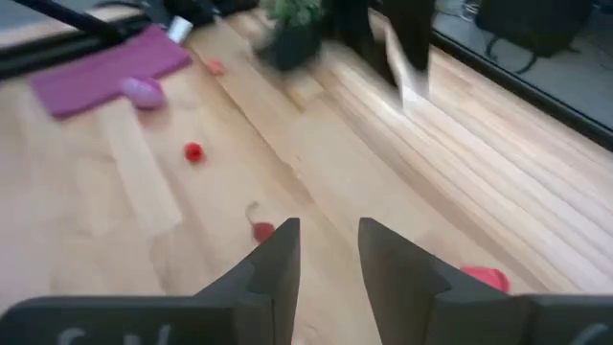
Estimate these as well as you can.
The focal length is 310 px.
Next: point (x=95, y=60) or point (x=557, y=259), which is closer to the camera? Point (x=95, y=60) and point (x=557, y=259) differ in depth, and the closer of them is point (x=557, y=259).
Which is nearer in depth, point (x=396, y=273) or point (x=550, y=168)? Comparing point (x=396, y=273) and point (x=550, y=168), the smaller distance from the camera belongs to point (x=396, y=273).
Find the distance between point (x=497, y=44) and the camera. The camera depth at point (x=497, y=44) is 2.095 m.
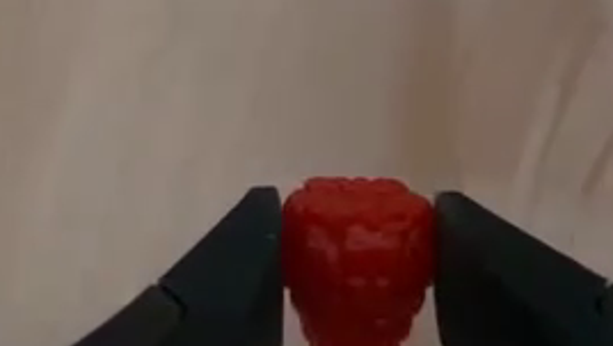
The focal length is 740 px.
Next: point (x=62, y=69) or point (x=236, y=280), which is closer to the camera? Point (x=62, y=69) and point (x=236, y=280) differ in depth, and the closer of them is point (x=236, y=280).
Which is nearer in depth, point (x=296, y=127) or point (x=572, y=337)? Comparing point (x=296, y=127) and point (x=572, y=337), the smaller distance from the camera belongs to point (x=572, y=337).
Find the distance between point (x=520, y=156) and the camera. The camera depth at point (x=520, y=156) is 0.183 m.
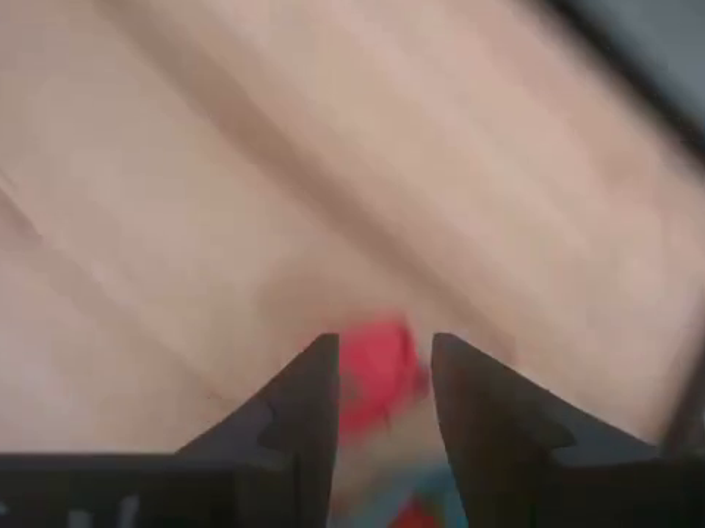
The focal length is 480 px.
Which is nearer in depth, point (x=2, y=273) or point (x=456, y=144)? Comparing point (x=2, y=273) and point (x=456, y=144), the smaller distance from the camera belongs to point (x=2, y=273).
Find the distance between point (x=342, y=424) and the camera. The camera depth at point (x=342, y=424) is 0.240 m.
